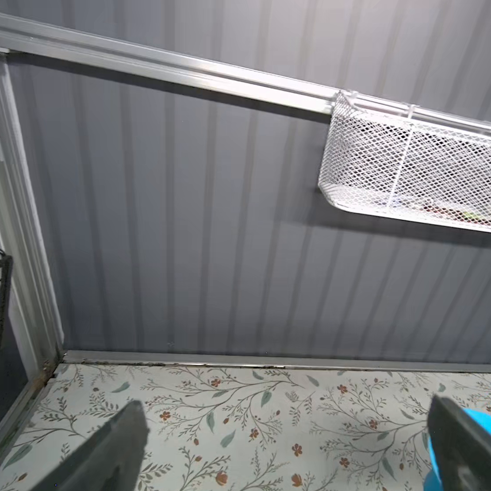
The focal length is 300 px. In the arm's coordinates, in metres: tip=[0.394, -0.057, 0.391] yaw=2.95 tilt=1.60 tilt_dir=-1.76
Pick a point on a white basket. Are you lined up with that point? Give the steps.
White basket: at (404, 169)
Where the gripper would land if lowered straight down: below the picture
Gap right in the picture ≈ 0.135 m
Gap up in the picture ≈ 0.282 m
Picture right, in the arm's axes = (cos(yaw), sin(yaw)) = (cos(2.95), sin(2.95)) = (-0.982, 0.190)
Picture up, in the arm's axes = (-sin(yaw), cos(yaw)) = (-0.190, -0.982)
Move = gap right * picture right + gap up * picture up = 0.135 * (-0.982, 0.190) + 0.282 * (-0.190, -0.982) = (-0.186, -0.251) m
Goal = tip + move = (0.394, -0.057) + (-0.186, -0.251) = (0.208, -0.308) m
Distance to move = sqrt((-0.186)^2 + (-0.251)^2) = 0.312 m
Lined up (within 0.02 m)? 0.312 >= 0.02, so no
